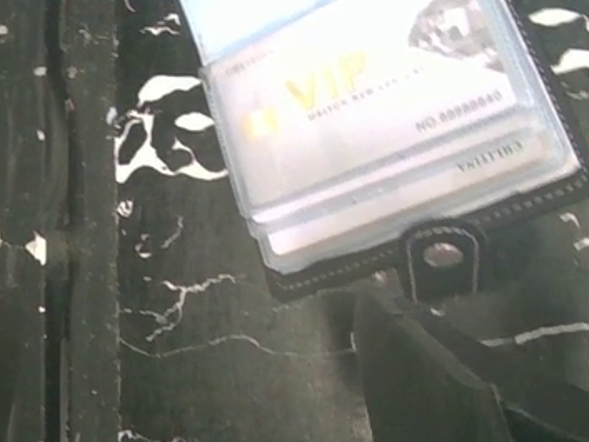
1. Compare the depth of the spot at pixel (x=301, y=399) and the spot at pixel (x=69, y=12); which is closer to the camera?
the spot at pixel (x=301, y=399)
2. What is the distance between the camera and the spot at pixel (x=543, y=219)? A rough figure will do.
9 inches
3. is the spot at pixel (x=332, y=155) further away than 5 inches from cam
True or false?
true
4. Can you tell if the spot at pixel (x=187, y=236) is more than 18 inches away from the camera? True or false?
false
